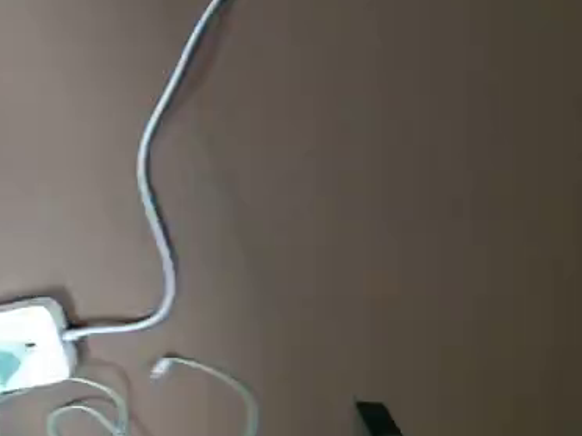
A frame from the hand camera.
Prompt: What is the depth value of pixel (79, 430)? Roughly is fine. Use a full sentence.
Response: The scene depth at pixel (79, 430) is 0.66 metres.

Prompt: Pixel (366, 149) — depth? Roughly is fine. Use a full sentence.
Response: In this image, the depth of pixel (366, 149) is roughly 0.59 metres.

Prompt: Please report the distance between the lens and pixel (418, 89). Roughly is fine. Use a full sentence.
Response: The camera sees pixel (418, 89) at a depth of 0.58 metres.

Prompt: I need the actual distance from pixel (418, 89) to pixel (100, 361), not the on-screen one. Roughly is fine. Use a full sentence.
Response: distance from pixel (418, 89) to pixel (100, 361) is roughly 0.43 metres

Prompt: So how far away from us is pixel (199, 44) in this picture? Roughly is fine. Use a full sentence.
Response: The picture puts pixel (199, 44) at a depth of 0.57 metres.

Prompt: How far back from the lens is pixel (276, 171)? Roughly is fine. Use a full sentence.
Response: The distance from the camera to pixel (276, 171) is 0.60 metres.

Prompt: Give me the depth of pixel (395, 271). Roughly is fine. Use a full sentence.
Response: Looking through the camera, pixel (395, 271) is about 0.62 metres away.

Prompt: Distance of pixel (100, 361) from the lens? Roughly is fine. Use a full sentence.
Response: As far as I can tell, pixel (100, 361) is 0.64 metres from the camera.

